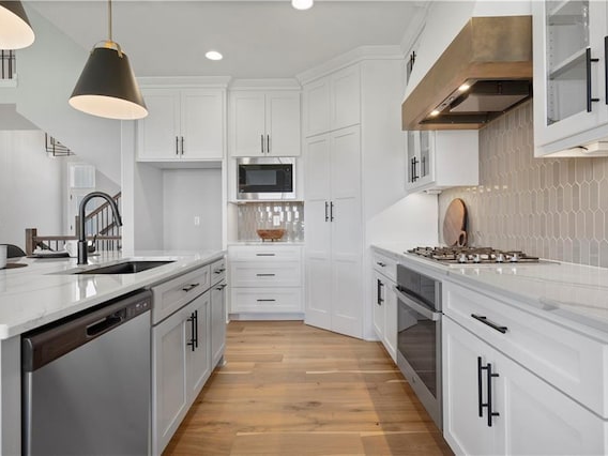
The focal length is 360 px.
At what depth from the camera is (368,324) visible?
11.1 feet

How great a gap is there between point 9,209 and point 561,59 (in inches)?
373

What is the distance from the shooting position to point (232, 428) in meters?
1.95

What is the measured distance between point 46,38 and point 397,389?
5.00 meters

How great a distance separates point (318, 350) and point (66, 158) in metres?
8.61

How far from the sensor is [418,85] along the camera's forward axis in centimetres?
220

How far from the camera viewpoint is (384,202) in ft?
11.3

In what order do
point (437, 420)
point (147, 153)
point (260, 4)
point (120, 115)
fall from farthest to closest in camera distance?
1. point (147, 153)
2. point (260, 4)
3. point (120, 115)
4. point (437, 420)

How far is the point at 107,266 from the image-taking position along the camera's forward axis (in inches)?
75.7

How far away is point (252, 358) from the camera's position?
2.97 metres

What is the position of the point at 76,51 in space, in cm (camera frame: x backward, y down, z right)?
(-403, -196, -254)

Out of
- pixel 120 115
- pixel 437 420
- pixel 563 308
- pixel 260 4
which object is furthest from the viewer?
pixel 260 4

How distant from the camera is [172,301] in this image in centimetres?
172

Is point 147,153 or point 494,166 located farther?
point 147,153

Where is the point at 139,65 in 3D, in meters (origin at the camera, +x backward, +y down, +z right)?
(-3.81, -1.71, -1.73)

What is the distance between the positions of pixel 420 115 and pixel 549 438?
1.76m

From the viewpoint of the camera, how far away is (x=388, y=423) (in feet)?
6.51

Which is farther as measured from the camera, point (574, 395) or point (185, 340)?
point (185, 340)

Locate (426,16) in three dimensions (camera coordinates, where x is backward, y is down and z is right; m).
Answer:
(-2.77, -1.63, 0.95)

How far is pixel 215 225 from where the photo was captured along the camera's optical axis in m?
4.79

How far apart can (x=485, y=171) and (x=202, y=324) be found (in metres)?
2.12

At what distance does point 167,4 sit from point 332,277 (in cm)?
274

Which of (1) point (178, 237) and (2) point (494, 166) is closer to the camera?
(2) point (494, 166)
